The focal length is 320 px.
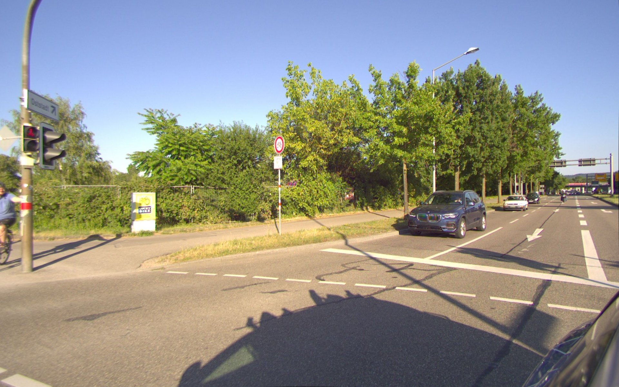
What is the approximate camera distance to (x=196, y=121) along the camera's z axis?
1852 centimetres

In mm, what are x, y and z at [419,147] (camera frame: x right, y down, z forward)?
(6390, -2277, 17968)

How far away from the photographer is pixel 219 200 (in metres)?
16.8

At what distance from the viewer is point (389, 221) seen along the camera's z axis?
627 inches

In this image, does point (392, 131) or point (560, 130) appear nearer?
point (392, 131)

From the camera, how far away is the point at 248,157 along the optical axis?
17154mm

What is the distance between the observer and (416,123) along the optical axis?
16.5 meters

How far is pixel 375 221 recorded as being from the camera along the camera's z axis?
638 inches

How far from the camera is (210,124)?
1808 cm

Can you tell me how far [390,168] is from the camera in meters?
25.1

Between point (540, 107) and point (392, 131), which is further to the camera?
point (540, 107)

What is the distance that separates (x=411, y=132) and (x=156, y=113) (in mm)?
13887

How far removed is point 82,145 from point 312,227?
3490cm

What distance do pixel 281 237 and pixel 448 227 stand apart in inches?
235

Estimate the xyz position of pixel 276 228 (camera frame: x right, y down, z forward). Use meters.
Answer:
(-1.24, 1.59, 13.55)

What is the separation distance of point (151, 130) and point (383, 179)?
18135 mm

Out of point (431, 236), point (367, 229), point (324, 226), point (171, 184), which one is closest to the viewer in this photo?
point (431, 236)

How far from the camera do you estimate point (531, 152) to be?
128 ft

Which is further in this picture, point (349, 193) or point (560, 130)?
point (560, 130)

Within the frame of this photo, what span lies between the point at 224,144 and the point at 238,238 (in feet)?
23.4

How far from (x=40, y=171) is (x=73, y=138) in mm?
5551

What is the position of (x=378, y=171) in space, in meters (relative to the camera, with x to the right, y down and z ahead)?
(5.80, -1.37, 25.39)

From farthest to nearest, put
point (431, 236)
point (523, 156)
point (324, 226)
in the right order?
point (523, 156) → point (324, 226) → point (431, 236)
